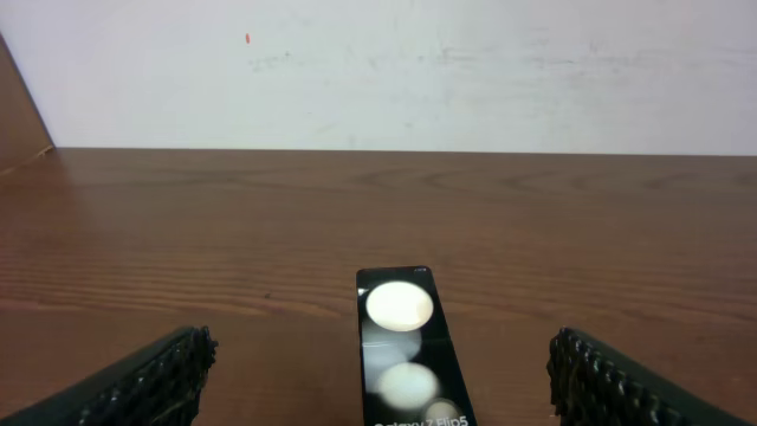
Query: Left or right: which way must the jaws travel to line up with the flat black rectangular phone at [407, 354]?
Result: right
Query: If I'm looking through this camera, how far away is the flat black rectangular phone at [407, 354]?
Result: approximately 11.1 inches
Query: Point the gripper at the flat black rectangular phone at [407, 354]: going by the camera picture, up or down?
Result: down
